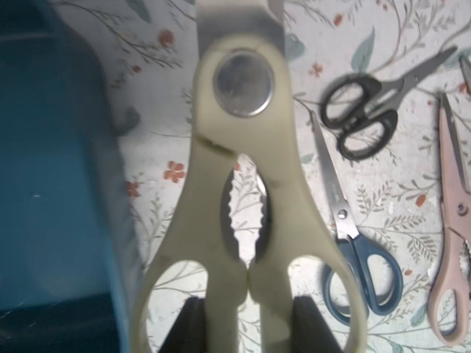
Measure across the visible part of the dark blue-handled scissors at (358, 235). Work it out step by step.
True size ≈ 14.5 cm
Edge pixels: (316, 147), (394, 309)
Size in the image = √((394 - 316)² + (309 - 147)²) = 180 px
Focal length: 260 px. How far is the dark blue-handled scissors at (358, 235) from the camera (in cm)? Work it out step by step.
Distance from the camera = focal length × true size / size in the image = 260 × 14.5 / 180 = 20.9 cm
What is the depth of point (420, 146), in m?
0.211
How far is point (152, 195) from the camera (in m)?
0.205
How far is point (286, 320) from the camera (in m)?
0.076
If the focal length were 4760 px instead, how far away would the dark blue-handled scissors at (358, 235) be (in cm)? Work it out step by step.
Distance from the camera = focal length × true size / size in the image = 4760 × 14.5 / 180 = 383.4 cm
